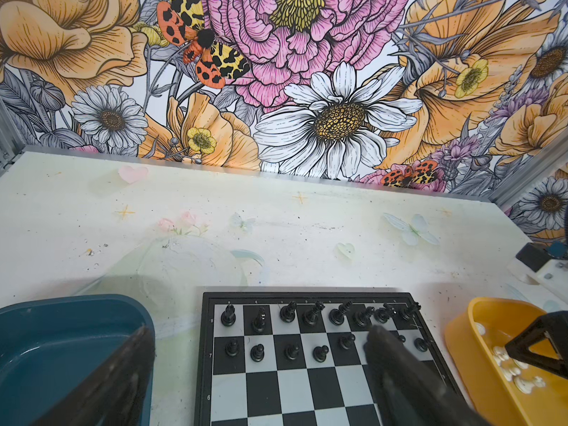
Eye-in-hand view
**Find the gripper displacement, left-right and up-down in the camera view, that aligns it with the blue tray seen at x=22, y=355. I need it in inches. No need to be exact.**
left by 9, then down by 6

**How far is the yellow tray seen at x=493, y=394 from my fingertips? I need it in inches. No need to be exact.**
14

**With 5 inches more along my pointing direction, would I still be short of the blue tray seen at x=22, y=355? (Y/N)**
N

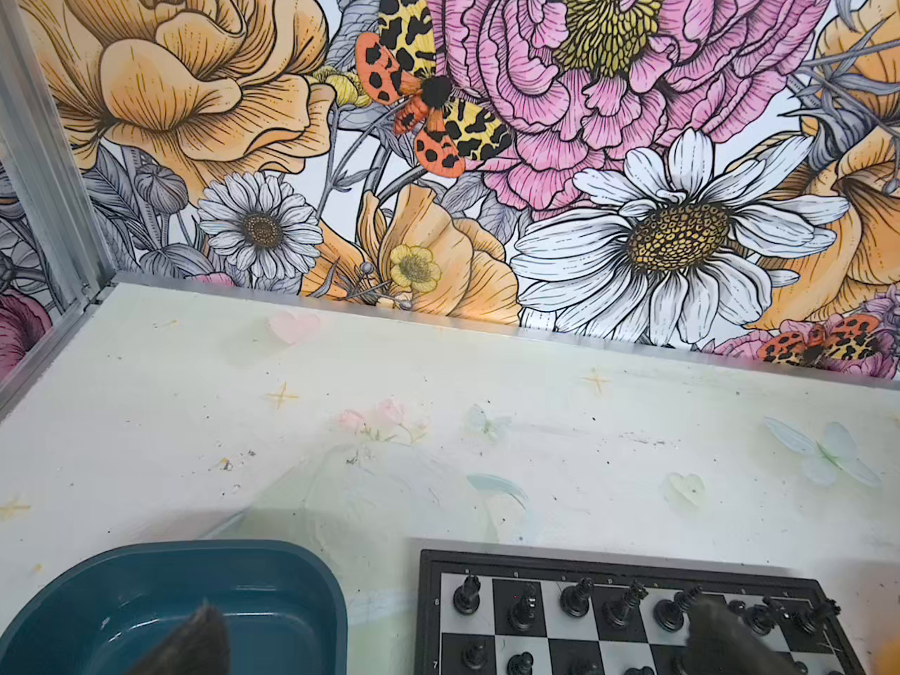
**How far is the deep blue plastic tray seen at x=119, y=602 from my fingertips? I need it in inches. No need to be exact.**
11

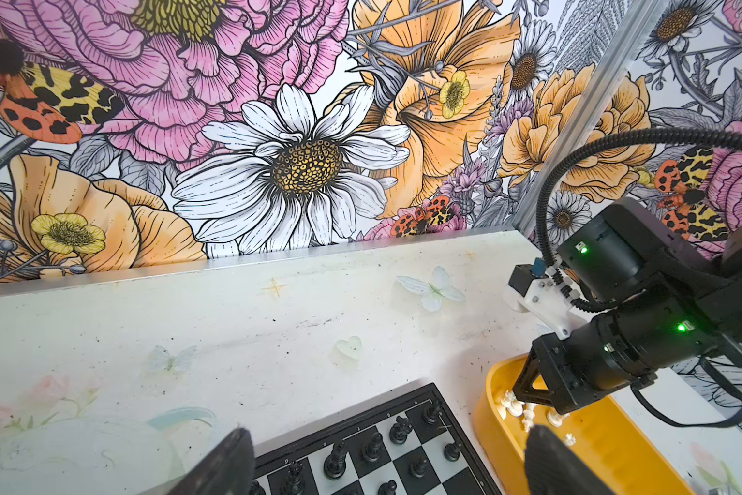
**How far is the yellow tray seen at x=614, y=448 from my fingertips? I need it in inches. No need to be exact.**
16

